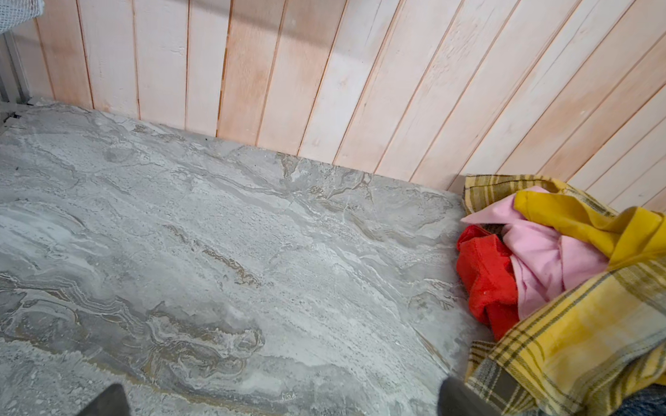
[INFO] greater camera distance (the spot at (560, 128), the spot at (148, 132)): The spot at (560, 128)
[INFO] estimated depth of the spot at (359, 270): 0.378 m
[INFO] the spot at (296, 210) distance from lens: 0.408 m
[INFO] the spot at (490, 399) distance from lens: 0.304 m
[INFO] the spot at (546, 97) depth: 0.532 m
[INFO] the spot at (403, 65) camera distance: 0.465 m
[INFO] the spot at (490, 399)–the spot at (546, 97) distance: 0.425 m
